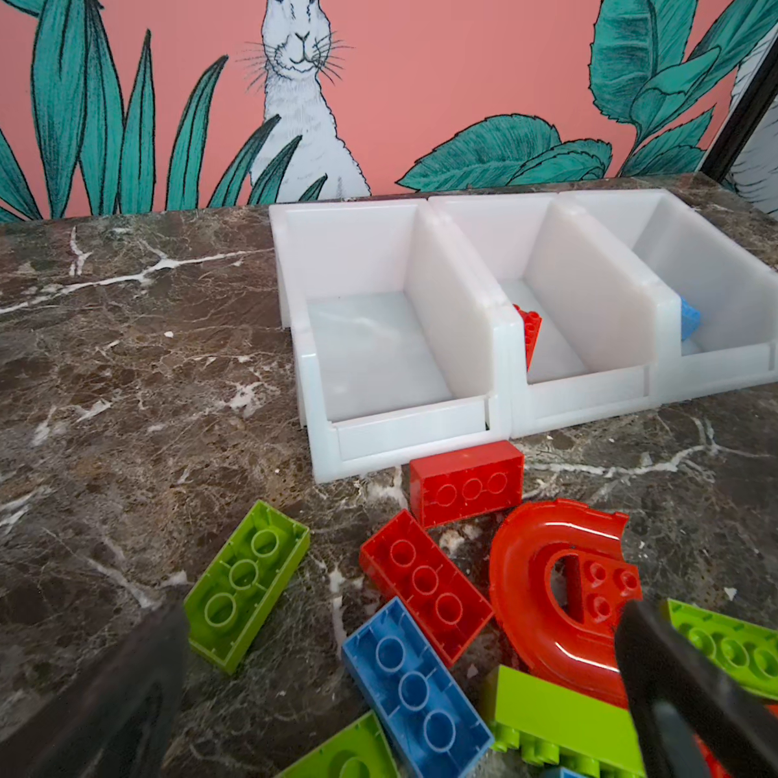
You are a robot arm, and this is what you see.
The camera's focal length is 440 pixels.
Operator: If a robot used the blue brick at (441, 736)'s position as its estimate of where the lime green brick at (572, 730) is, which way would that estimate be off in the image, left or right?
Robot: left
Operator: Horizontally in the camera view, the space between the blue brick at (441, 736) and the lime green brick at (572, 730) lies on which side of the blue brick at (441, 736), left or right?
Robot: right
